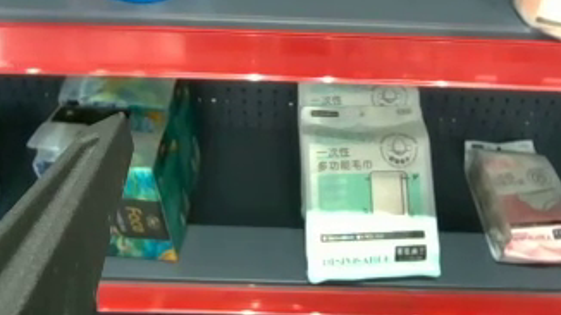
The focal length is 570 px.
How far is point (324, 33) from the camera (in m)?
0.43
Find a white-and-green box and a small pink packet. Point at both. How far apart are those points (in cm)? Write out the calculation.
White-and-green box: at (365, 179), depth ≈ 72.1 cm
Small pink packet: at (527, 202), depth ≈ 77.2 cm
Gap across the image ≈ 22.7 cm
Depth gap = 77.2 − 72.1 = 5.1 cm
Distance = √(gap across the image² + depth gap²) = √(22.7² + 5.1²) = 23.3 cm
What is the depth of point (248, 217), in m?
0.77
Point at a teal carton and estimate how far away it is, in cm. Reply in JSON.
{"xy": [159, 171], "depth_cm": 61.7}
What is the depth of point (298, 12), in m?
0.43
